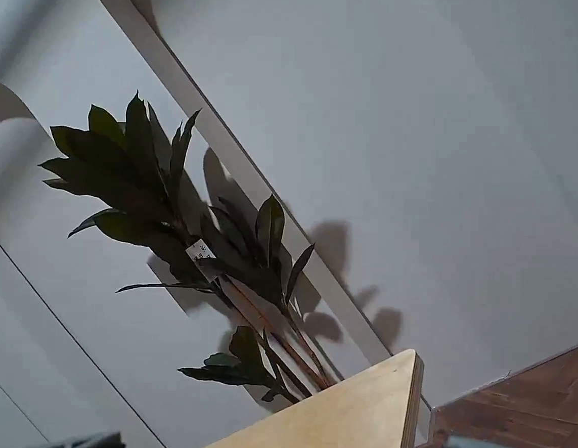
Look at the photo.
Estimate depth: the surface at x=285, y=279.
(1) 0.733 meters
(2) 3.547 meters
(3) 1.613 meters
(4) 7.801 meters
(3)
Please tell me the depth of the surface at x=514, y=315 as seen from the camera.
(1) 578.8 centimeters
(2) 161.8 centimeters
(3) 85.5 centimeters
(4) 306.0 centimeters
(2)
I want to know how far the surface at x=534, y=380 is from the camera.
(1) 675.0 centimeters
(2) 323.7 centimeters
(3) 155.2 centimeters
(3)
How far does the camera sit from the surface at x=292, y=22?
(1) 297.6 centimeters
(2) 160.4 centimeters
(2)
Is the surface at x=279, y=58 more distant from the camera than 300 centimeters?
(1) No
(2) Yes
(1)
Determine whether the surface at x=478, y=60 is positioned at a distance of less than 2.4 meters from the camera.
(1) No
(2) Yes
(2)
